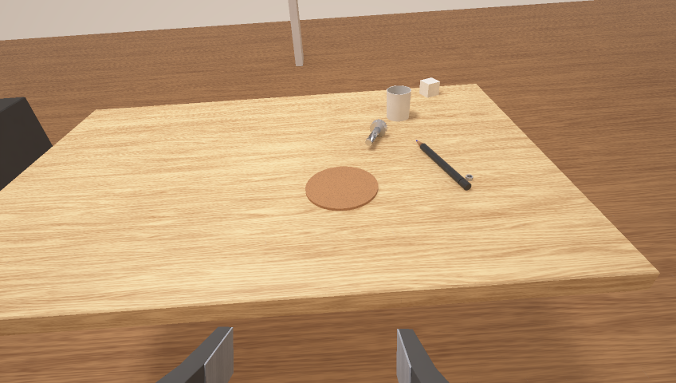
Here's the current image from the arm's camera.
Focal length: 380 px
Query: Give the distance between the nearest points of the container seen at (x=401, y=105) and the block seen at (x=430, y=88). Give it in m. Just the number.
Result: 0.089
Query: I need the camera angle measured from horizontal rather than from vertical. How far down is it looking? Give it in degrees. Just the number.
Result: 36
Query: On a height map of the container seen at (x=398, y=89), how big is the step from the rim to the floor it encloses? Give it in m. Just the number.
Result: 0.049
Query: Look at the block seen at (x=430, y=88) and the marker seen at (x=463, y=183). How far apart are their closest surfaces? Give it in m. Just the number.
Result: 0.197
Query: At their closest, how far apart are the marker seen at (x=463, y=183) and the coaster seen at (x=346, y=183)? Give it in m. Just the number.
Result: 0.099
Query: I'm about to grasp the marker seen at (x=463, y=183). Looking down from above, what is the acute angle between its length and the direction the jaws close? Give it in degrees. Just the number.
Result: 70
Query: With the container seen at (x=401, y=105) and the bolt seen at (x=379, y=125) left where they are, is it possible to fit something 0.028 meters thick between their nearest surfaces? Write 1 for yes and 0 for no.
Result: 1
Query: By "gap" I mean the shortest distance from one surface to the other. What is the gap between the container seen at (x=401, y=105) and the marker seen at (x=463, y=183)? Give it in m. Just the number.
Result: 0.086
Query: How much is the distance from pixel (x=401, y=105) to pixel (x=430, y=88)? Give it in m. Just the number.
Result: 0.132
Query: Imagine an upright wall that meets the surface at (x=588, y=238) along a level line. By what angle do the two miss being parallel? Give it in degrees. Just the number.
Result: 90
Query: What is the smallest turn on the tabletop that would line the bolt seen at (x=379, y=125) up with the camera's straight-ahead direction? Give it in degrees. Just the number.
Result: 25
